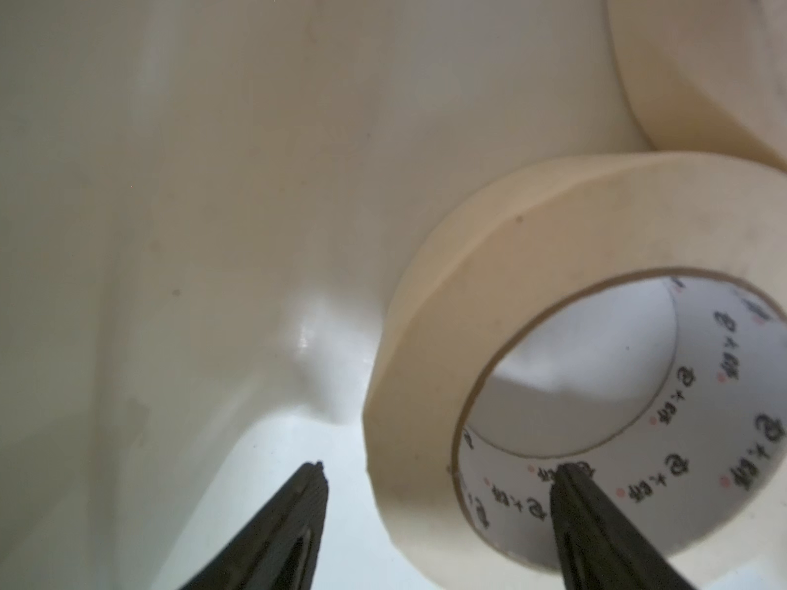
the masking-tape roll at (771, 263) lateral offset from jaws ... 6.4 centimeters right
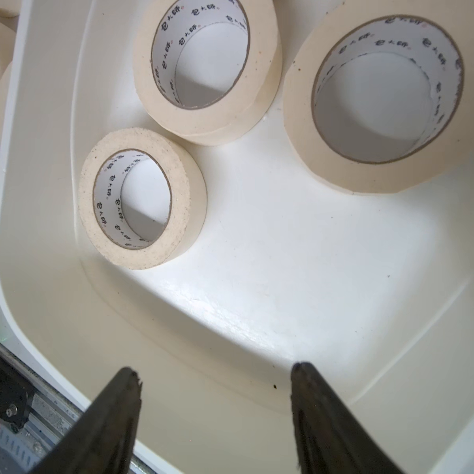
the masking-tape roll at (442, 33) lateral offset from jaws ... 13.0 centimeters right
